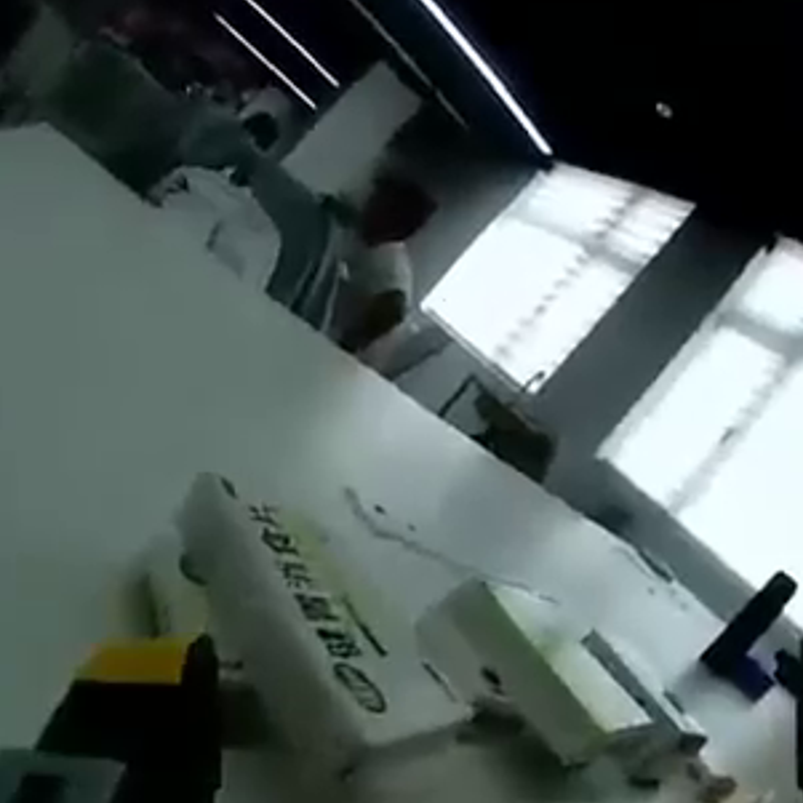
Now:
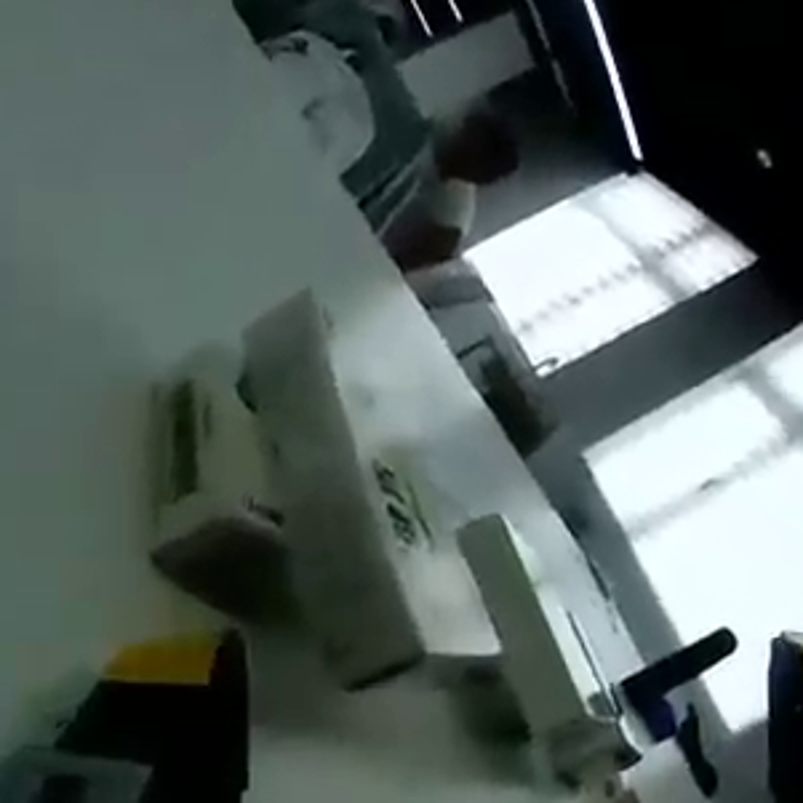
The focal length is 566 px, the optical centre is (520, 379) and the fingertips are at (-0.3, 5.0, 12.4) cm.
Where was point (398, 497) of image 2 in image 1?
[335, 619]
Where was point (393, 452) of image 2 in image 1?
[367, 548]
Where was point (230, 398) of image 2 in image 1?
[180, 577]
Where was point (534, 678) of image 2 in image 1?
[554, 717]
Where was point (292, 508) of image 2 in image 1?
[247, 655]
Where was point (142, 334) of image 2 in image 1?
[100, 531]
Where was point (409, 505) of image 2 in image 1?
[349, 624]
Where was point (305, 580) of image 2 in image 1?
[273, 708]
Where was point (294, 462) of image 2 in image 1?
[242, 614]
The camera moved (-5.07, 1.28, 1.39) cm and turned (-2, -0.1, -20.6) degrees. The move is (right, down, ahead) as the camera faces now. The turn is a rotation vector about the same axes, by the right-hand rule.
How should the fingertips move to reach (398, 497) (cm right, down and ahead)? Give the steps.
Same point in image 1: (335, 619)
Lens distortion: too large to triangulate
Estimated depth ≈ 16.3 cm
Right of the camera = (x - centre x) * depth / focal length = (398 - 520) * 16.3 / 566 = -3.5 cm
Down from the camera = (y - centre y) * depth / focal length = (497 - 379) * 16.3 / 566 = 3.4 cm
Offset = (right, down, depth) - fingertips = (-3.5, 3.4, 16.3) - (-0.3, 5.0, 12.4) = (-3.2, -1.6, 3.9) cm
Between the fingers? no
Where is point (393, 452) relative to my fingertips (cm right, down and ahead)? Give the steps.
Same point in image 1: (367, 548)
Lens distortion: too large to triangulate
Estimated depth ≈ 18.2 cm
Right of the camera = (x - centre x) * depth / focal length = (393 - 520) * 18.2 / 566 = -4.1 cm
Down from the camera = (y - centre y) * depth / focal length = (452 - 379) * 18.2 / 566 = 2.3 cm
Offset = (right, down, depth) - fingertips = (-4.1, 2.3, 18.2) - (-0.3, 5.0, 12.4) = (-3.8, -2.7, 5.8) cm
Between the fingers? no
